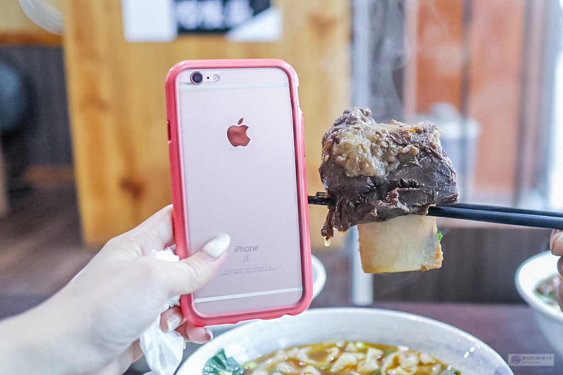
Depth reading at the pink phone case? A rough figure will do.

approx. 37 cm

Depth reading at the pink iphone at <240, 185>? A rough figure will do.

approx. 38 cm

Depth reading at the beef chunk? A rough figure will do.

approx. 36 cm

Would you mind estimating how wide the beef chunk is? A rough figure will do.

approx. 7 cm

